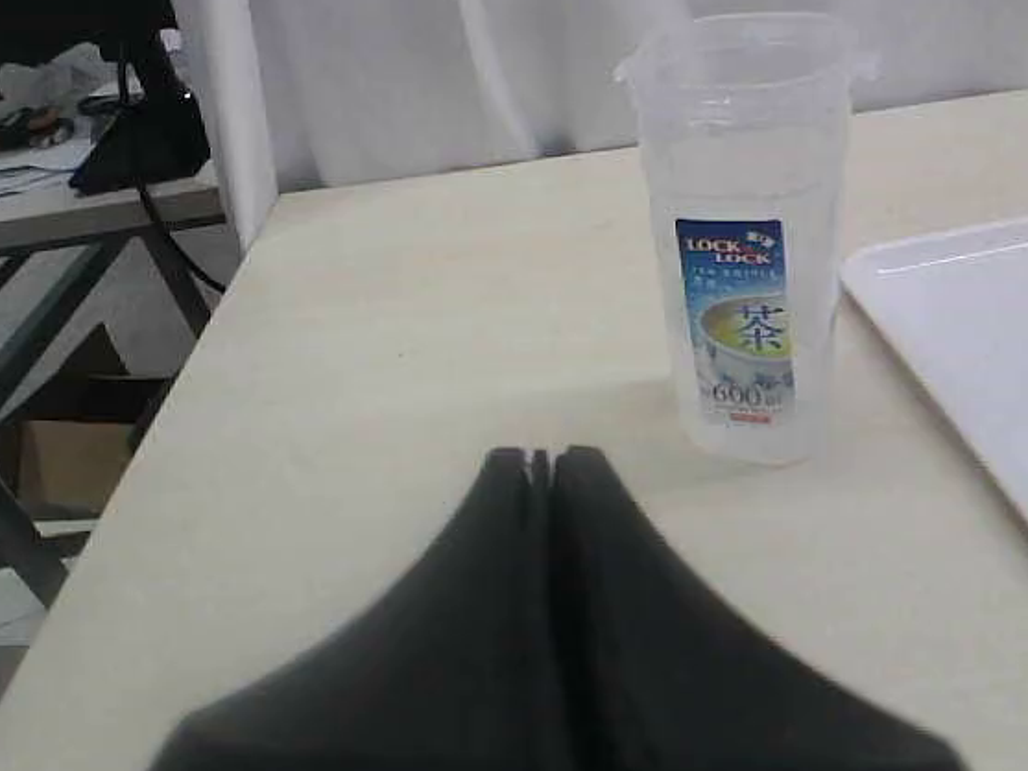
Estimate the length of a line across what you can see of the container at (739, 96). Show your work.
True span ≈ 17.8 cm
Edge pixels: (734, 15), (734, 456)
Span in pixels = 456 - 15 = 441 px
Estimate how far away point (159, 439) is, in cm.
45.8
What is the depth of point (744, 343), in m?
0.343
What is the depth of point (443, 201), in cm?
64.1
